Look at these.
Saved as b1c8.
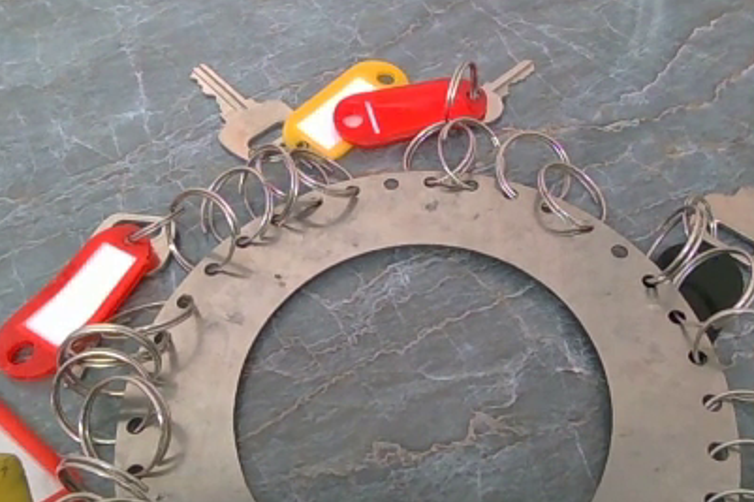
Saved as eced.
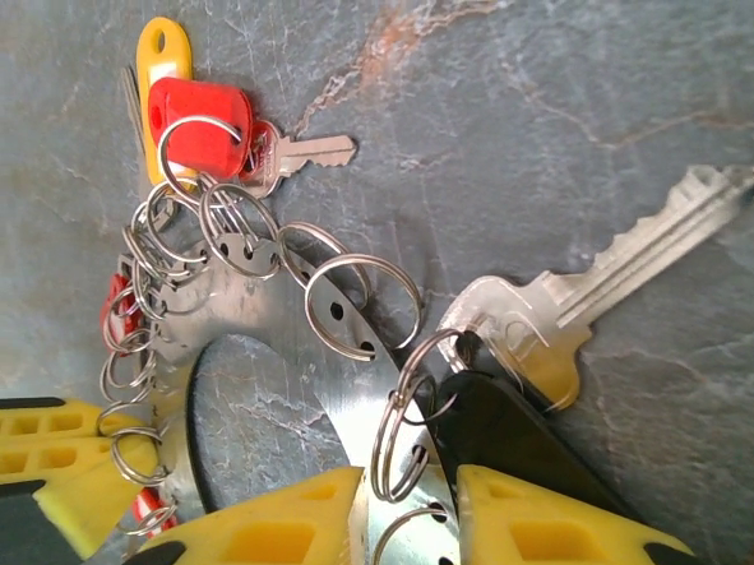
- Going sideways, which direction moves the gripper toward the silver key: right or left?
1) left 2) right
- 2)
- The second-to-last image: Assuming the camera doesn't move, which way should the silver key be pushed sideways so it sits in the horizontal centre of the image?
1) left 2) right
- 2)
